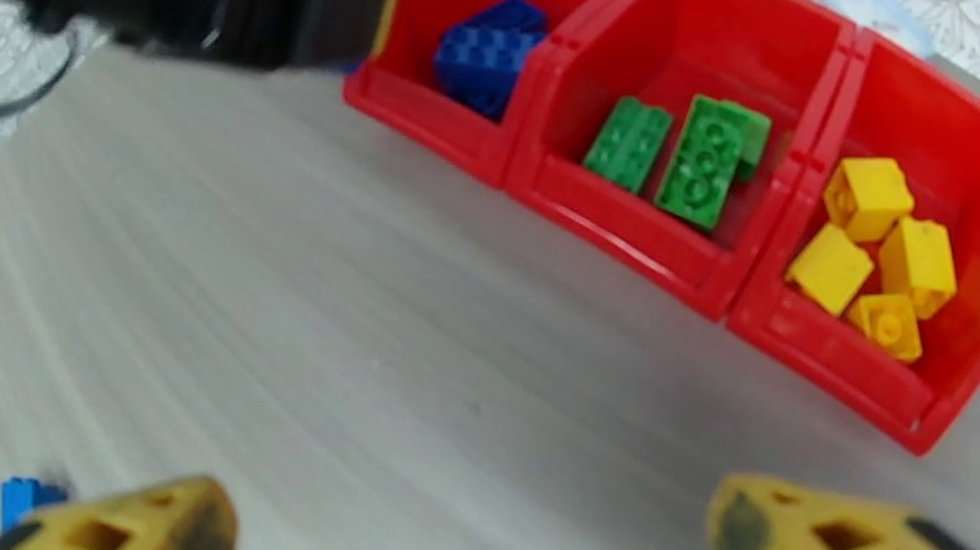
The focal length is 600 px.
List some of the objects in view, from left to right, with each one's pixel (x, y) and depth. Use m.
blue toy brick: [468, 58], 0.315 m
blue toy brick: [491, 105], 0.329 m
green toy brick: [626, 150], 0.297 m
green toy brick: [695, 186], 0.274 m
green toy brick: [758, 126], 0.300 m
yellow toy brick: [830, 271], 0.230 m
yellow toy brick: [865, 197], 0.249 m
yellow toy brick: [889, 322], 0.222 m
yellow toy brick: [915, 261], 0.225 m

